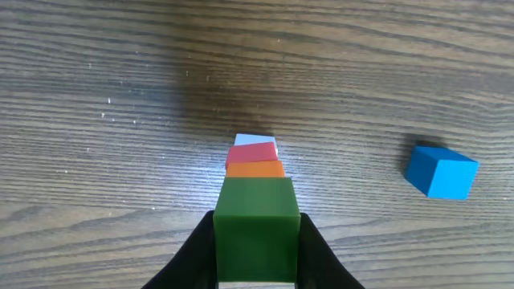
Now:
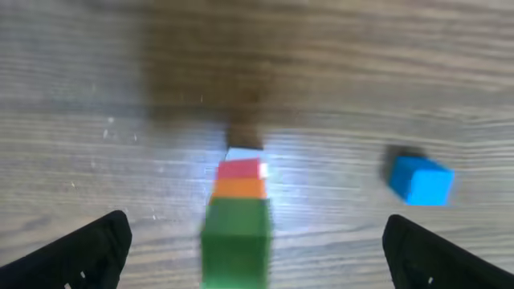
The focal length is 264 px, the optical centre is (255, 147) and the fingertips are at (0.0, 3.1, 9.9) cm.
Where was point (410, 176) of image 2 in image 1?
[430, 167]
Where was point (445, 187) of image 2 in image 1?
[467, 178]
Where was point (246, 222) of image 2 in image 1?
[268, 202]
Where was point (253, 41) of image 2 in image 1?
[264, 15]
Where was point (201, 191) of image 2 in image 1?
[205, 180]
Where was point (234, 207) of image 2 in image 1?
[251, 187]
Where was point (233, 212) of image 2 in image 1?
[250, 192]
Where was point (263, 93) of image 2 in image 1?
[274, 74]
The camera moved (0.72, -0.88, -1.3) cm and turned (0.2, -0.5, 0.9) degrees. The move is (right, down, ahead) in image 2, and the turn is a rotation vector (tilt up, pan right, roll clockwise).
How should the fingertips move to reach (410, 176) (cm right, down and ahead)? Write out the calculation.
Same point in image 1: (430, 167)
Lens distortion: small
With the camera's turn undone = (430, 167) rotated by (-0.2, 0.5, -0.9) degrees = (434, 165)
Parallax in x = 434 - 410 = 24 px
Pixels from centre = 434 - 255 = 179 px
Depth = (focal length × move right - pixels from centre × move ahead) / parallax = (264 × 0.72 - 179 × (-1.3)) / 24 = (190.08 - (-232.7)) / 24 = 422.78 / 24 = 17.6 cm
Right of the camera = (x - centre x) × depth / focal length = (410 - 255) × 17.6 / 264 = 10.3 cm
Down from the camera = (y - centre y) × depth / focal length = (176 - 147) × 17.6 / 264 = 1.9 cm
From the fingertips = (right, down, depth) - fingertips = (10.3, 1.9, 17.6) - (0.0, 3.1, 9.9) = (10.3, -1.2, 7.7) cm
Is that point where the fingertips would close? no
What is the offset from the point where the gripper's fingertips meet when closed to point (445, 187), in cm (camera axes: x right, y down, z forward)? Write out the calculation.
Same point in image 1: (467, 178)
Lens distortion: small
With the camera's turn undone = (467, 178) rotated by (-0.2, 0.5, -0.9) degrees = (471, 176)
Parallax in x = 471 - 445 = 26 px
Pixels from centre = 471 - 255 = 216 px
Depth = (focal length × move right - pixels from centre × move ahead) / parallax = (264 × 0.72 - 216 × (-1.3)) / 26 = (190.08 - (-280.8)) / 26 = 470.88 / 26 = 18.1 cm
Right of the camera ≈ 13.2 cm
Down from the camera ≈ 2.8 cm
From the fingertips = (right, down, depth) - fingertips = (13.2, 2.8, 18.1) - (0.0, 3.1, 9.9) = (13.2, -0.3, 8.2) cm
Is that point where the fingertips would close? no
